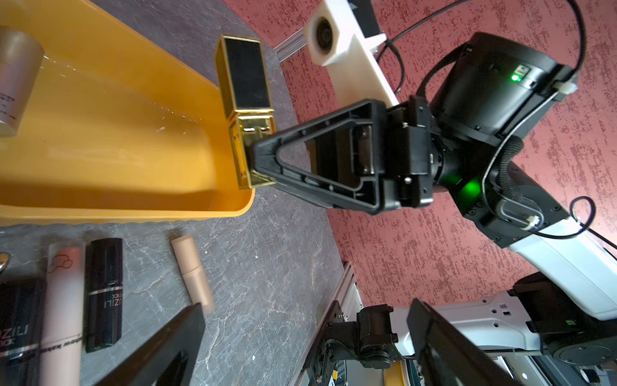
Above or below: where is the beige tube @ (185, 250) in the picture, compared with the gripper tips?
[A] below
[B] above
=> B
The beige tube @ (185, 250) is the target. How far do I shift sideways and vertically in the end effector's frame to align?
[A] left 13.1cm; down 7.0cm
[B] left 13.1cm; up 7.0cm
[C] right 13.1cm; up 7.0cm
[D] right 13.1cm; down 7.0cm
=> A
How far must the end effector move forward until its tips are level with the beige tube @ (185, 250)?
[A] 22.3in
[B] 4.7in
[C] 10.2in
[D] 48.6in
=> B
